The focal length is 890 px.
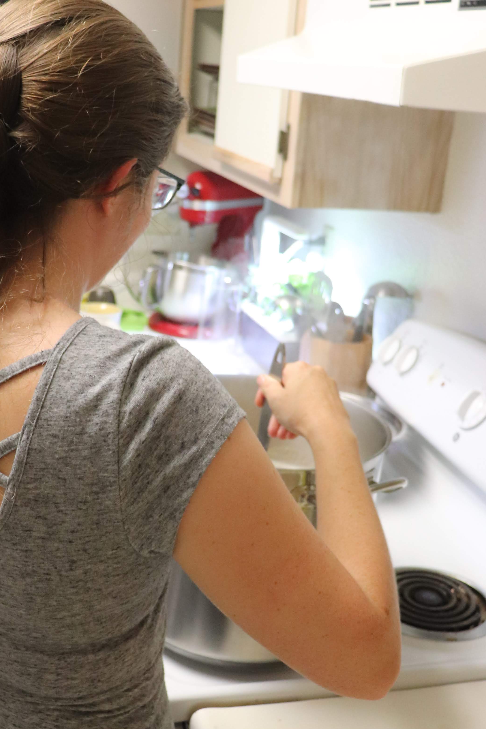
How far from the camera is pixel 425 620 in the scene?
1.12 m

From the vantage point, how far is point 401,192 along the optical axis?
1637 millimetres

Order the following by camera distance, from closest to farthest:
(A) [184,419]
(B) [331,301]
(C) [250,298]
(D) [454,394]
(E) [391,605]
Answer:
(A) [184,419] < (E) [391,605] < (D) [454,394] < (B) [331,301] < (C) [250,298]

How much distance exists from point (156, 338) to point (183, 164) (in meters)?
1.97

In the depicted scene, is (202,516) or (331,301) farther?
(331,301)

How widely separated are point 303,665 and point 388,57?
69 cm

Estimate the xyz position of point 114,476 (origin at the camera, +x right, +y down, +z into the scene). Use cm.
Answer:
(-9, 7, 58)

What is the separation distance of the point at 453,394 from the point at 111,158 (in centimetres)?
93

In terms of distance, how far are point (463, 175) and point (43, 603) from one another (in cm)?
121

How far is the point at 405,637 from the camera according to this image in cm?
109

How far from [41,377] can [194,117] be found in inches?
72.2

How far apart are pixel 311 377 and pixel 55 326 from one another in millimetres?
359

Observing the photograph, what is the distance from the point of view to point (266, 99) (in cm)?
170

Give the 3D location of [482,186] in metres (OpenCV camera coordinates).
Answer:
(0.40, -0.30, 1.54)

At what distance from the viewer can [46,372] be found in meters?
0.59

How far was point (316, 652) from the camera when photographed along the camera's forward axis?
65cm

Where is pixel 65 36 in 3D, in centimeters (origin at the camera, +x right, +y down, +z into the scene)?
(-13, -23, 64)

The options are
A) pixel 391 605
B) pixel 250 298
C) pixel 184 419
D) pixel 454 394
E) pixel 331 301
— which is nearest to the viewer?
pixel 184 419

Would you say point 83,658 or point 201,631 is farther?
point 201,631

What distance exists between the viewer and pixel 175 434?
589 millimetres

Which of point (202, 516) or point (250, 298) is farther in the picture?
point (250, 298)

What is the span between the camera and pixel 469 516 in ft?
4.65

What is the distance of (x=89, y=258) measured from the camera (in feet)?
2.32
